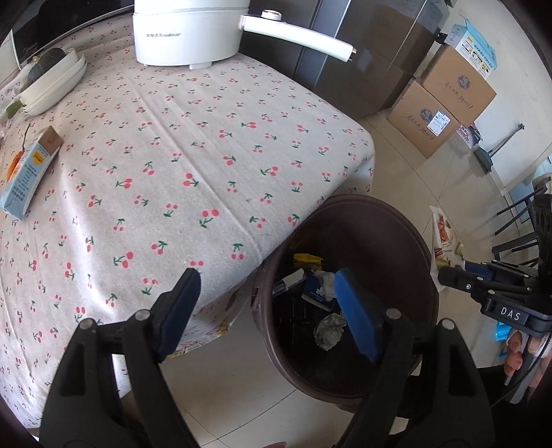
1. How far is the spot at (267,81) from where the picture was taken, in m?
approximately 0.303 metres
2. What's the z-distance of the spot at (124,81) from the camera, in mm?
approximately 247 millimetres
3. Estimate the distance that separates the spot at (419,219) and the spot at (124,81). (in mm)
approximately 962 millimetres
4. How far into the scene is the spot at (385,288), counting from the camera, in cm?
approximately 32.0 centimetres
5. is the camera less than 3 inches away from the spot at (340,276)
no
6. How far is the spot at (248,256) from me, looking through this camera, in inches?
approximately 6.3 inches
